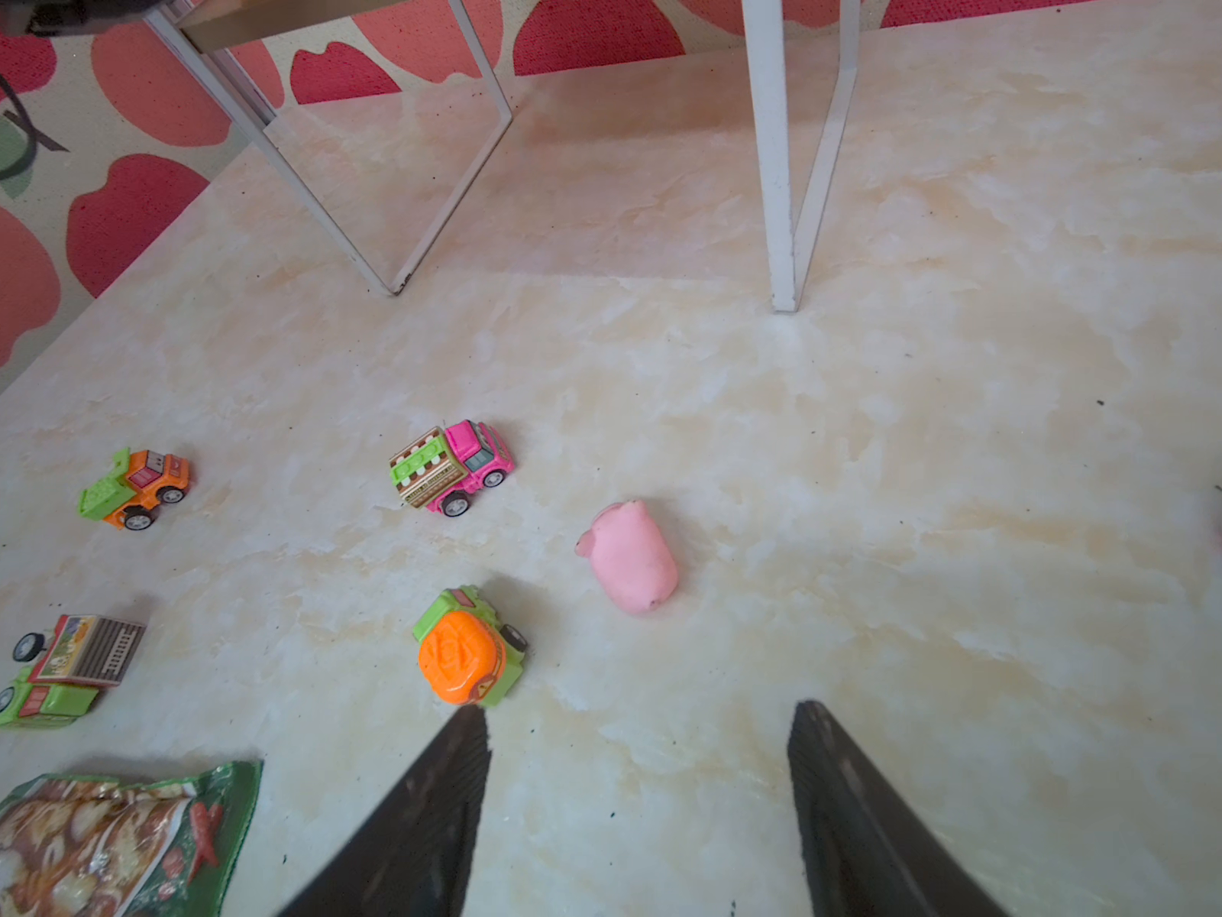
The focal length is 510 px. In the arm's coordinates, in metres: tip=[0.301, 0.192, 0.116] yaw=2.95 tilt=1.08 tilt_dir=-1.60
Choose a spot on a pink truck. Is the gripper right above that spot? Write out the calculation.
Pink truck: pixel (453, 468)
Spot straight below the gripper: (717, 763)
Gap right in the picture: about -0.111 m
Gap up in the picture: about 0.113 m
Picture right, in the arm's axes = (cos(yaw), sin(yaw)) = (cos(2.95), sin(2.95)) = (-0.982, 0.190)
Picture up, in the arm's axes = (-sin(yaw), cos(yaw)) = (-0.190, -0.982)
Move = gap right * picture right + gap up * picture up = -0.111 * (-0.982, 0.190) + 0.113 * (-0.190, -0.982) = (0.088, -0.132) m
Goal = tip + move = (0.301, 0.192) + (0.088, -0.132) = (0.389, 0.060) m
Length of the move = sqrt(0.088^2 + (-0.132)^2) = 0.159 m
Lined up (within 0.02 m)? 0.159 >= 0.02, so no
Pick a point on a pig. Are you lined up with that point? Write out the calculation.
Pig: pixel (631, 556)
Spot straight below the gripper: (717, 763)
Gap right in the picture: about -0.024 m
Gap up in the picture: about 0.064 m
Picture right, in the arm's axes = (cos(yaw), sin(yaw)) = (cos(2.95), sin(2.95)) = (-0.982, 0.190)
Picture up, in the arm's axes = (-sin(yaw), cos(yaw)) = (-0.190, -0.982)
Move = gap right * picture right + gap up * picture up = -0.024 * (-0.982, 0.190) + 0.064 * (-0.190, -0.982) = (0.011, -0.067) m
Goal = tip + move = (0.301, 0.192) + (0.011, -0.067) = (0.312, 0.125) m
Length of the move = sqrt(0.011^2 + (-0.067)^2) = 0.068 m
Lined up (within 0.02 m)? 0.068 >= 0.02, so no
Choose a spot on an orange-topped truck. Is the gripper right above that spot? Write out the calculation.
Orange-topped truck: pixel (468, 646)
Spot straight below the gripper: (717, 763)
Gap right in the picture: about -0.083 m
Gap up in the picture: about 0.034 m
Picture right, in the arm's axes = (cos(yaw), sin(yaw)) = (cos(2.95), sin(2.95)) = (-0.982, 0.190)
Picture up, in the arm's axes = (-sin(yaw), cos(yaw)) = (-0.190, -0.982)
Move = gap right * picture right + gap up * picture up = -0.083 * (-0.982, 0.190) + 0.034 * (-0.190, -0.982) = (0.075, -0.049) m
Goal = tip + move = (0.301, 0.192) + (0.075, -0.049) = (0.376, 0.143) m
Length of the move = sqrt(0.075^2 + (-0.049)^2) = 0.090 m
Lined up (within 0.02 m)? 0.090 >= 0.02, so no
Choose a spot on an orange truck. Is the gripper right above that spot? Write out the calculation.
Orange truck: pixel (134, 484)
Spot straight below the gripper: (717, 763)
Gap right in the picture: about -0.339 m
Gap up in the picture: about 0.143 m
Picture right, in the arm's axes = (cos(yaw), sin(yaw)) = (cos(2.95), sin(2.95)) = (-0.982, 0.190)
Picture up, in the arm's axes = (-sin(yaw), cos(yaw)) = (-0.190, -0.982)
Move = gap right * picture right + gap up * picture up = -0.339 * (-0.982, 0.190) + 0.143 * (-0.190, -0.982) = (0.306, -0.205) m
Goal = tip + move = (0.301, 0.192) + (0.306, -0.205) = (0.607, -0.013) m
Length of the move = sqrt(0.306^2 + (-0.205)^2) = 0.368 m
Lined up (within 0.02 m)? 0.368 >= 0.02, so no
